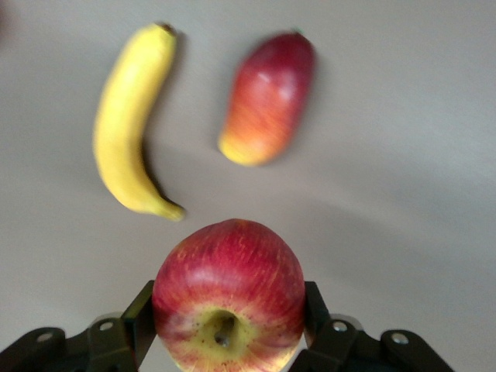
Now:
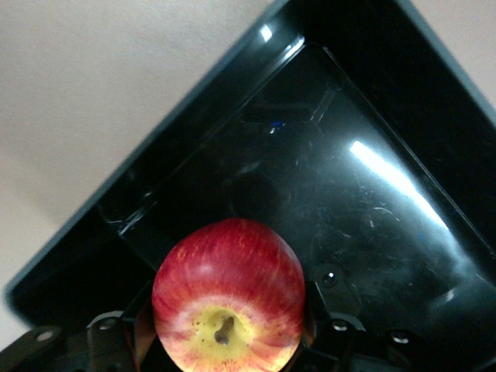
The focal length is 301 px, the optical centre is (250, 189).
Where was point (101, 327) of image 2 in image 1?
on the gripper
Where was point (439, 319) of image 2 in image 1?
out of view
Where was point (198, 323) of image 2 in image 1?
moved
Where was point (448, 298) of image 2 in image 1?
out of view
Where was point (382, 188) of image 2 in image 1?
out of view
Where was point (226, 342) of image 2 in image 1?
moved
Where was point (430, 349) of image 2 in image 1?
on the gripper
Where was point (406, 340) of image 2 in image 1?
on the gripper
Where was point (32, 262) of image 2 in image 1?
out of view
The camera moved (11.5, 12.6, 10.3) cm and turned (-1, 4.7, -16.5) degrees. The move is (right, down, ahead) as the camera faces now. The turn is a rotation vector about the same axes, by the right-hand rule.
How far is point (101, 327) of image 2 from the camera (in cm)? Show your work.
In image 1: it moves with the camera, so can't triangulate
Depth by eye ≈ 10.9 cm
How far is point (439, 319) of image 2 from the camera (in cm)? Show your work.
In image 1: out of view, so can't triangulate
Depth by eye ≈ 24.7 cm
